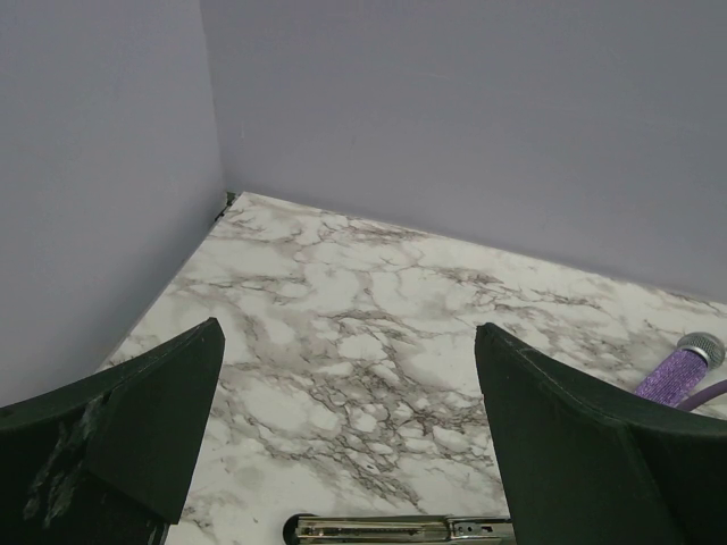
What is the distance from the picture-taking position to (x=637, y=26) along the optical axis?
0.48 metres

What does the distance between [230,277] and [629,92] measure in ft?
1.81

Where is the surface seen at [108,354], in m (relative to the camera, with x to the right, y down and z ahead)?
(-0.311, 0.093, 0.531)

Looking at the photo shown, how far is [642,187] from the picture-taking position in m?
0.60

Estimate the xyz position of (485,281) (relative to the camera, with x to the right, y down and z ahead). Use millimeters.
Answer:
(174, 5, 651)

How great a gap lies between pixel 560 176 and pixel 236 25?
48.2 cm

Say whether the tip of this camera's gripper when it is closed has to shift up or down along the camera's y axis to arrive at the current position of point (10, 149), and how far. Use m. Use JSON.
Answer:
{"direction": "up", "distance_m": 0.124}

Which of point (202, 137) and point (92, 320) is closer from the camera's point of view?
point (92, 320)

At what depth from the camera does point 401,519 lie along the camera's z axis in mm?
382

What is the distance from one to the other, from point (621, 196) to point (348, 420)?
0.48 m

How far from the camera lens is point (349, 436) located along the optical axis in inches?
18.01

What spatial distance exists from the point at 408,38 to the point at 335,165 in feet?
0.69

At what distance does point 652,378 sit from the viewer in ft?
1.68

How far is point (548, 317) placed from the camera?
613 millimetres

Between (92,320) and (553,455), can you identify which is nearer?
(553,455)

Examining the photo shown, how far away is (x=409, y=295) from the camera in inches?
24.12

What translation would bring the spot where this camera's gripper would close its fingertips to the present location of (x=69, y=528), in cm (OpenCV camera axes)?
(-4.4, 2.4, -7.5)

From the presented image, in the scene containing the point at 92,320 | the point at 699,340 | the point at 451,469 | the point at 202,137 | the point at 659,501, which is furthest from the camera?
the point at 202,137

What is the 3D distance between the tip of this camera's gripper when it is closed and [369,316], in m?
0.43

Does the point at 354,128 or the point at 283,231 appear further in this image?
the point at 283,231

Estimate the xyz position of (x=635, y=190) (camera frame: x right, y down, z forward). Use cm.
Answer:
(36.7, -12.0, 60.2)

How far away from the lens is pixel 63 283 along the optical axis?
0.45 metres

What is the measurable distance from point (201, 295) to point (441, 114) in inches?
15.64

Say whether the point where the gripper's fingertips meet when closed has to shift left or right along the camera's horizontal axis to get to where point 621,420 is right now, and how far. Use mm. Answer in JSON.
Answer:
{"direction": "right", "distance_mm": 46}

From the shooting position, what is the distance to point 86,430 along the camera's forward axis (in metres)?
0.08

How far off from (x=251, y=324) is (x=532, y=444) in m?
0.48

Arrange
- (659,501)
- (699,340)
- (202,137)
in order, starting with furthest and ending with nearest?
(202,137) > (699,340) > (659,501)
